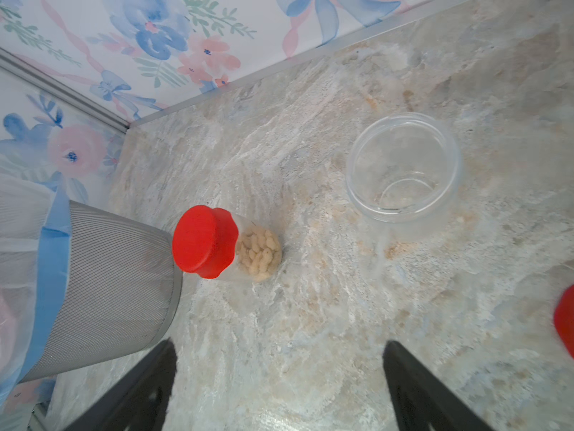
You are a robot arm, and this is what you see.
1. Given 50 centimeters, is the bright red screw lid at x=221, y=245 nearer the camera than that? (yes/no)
Yes.
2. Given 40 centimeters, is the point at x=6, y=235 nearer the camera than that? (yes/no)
Yes.
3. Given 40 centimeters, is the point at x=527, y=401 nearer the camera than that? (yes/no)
Yes.
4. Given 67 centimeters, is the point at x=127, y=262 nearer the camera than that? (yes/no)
Yes.
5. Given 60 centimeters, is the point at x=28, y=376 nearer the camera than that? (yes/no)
Yes.
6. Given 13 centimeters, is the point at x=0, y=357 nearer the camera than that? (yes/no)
No.
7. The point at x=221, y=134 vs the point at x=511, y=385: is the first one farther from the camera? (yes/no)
Yes.
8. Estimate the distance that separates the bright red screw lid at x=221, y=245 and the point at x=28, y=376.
The straight-line distance between the bright red screw lid at x=221, y=245 and the point at x=28, y=376 is 28.6 centimeters.
